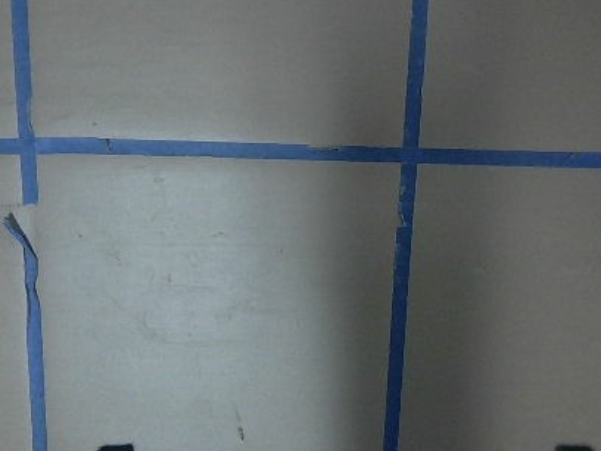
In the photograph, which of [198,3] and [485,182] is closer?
[198,3]

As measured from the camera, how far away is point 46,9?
16.18 inches

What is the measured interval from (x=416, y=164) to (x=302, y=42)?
0.104 m

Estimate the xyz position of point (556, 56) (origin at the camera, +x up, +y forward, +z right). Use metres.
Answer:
(0.104, 0.423, 0.157)

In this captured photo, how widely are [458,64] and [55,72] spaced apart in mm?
249

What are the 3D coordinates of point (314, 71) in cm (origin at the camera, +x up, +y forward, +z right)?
(9.5, 42.1, 0.9)

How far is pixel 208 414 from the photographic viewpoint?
1.536 feet

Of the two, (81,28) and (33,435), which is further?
(33,435)

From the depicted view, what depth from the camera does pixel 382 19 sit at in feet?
1.364

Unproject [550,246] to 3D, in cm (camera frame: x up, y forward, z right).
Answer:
(-1.4, 44.8, 16.2)

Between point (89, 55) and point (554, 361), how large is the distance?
1.190 feet

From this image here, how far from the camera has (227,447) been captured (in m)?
0.474

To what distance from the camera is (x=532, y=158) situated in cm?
43.5

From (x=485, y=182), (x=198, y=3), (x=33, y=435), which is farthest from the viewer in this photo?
(x=33, y=435)

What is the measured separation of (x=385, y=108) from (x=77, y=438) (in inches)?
12.01

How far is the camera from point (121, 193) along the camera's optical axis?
43.5 centimetres

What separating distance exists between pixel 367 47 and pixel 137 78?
14.3 centimetres

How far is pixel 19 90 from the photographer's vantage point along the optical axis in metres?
0.421

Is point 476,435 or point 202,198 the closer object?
point 202,198

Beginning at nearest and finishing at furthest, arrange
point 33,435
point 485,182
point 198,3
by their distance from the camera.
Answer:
point 198,3
point 485,182
point 33,435

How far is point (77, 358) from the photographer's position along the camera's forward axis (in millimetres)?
458

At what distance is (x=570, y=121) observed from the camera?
0.431 metres

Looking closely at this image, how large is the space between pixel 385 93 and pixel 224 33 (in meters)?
0.106
